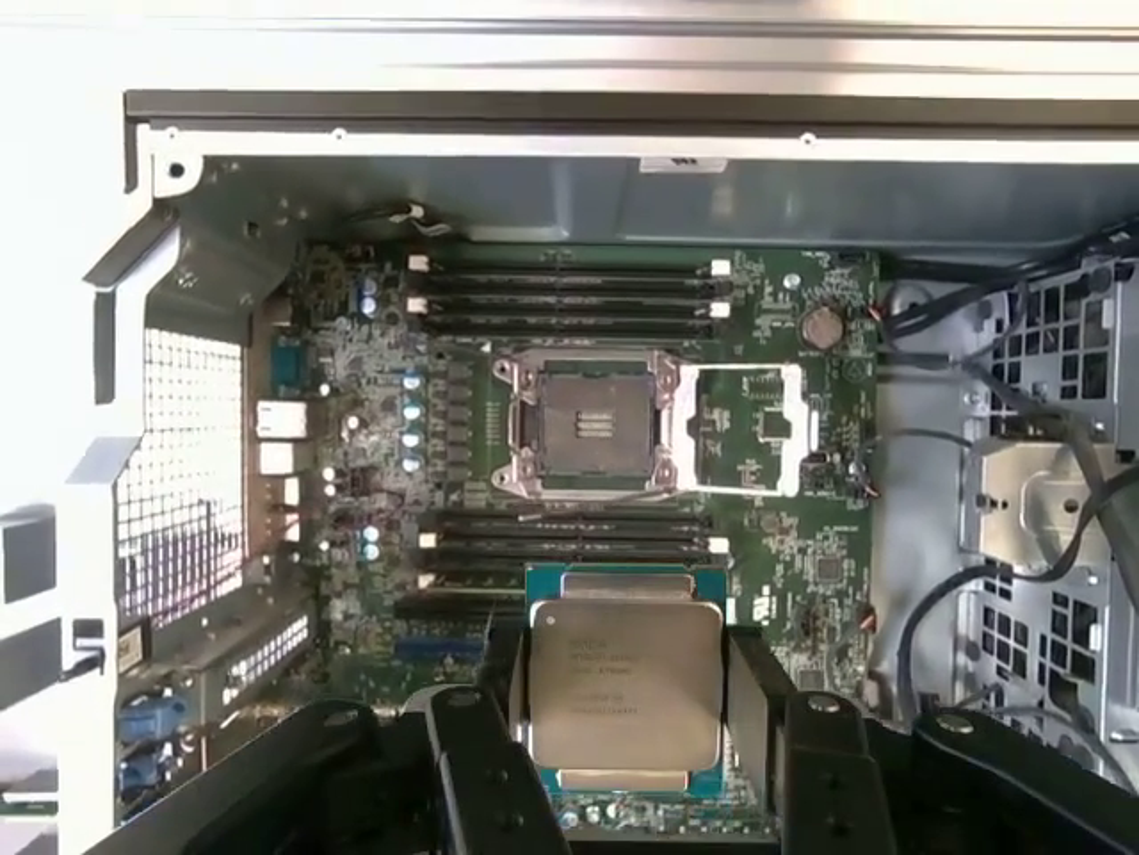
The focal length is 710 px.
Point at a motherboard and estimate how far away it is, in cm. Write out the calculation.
Position in the image: (531, 401)
Edge pixels: (320, 477), (871, 483)
Apparent span = sqrt((871 - 320)**2 + (483 - 477)**2) = 551 px
Actual span ~ 27.9 cm
Distance from the camera = focal length * actual span / apparent span = 710 * 27.9 / 551 = 36.0 cm
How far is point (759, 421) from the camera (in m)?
0.360
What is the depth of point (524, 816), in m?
0.080
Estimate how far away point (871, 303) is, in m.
0.355
